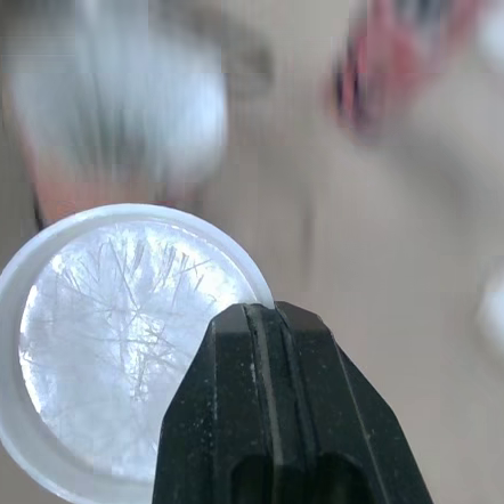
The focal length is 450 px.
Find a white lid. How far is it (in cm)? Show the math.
Pixel: (98, 314)
Endpoints: (27, 471), (183, 213)
Apparent size = sqrt((183 - 27)^2 + (471 - 213)^2) = 301 px
Actual size ≈ 6.8 cm
Depth = focal length * actual size / apparent size = 450 * 6.8 / 301 = 10.2 cm
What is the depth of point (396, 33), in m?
0.28
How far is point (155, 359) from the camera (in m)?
0.11
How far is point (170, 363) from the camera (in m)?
0.11
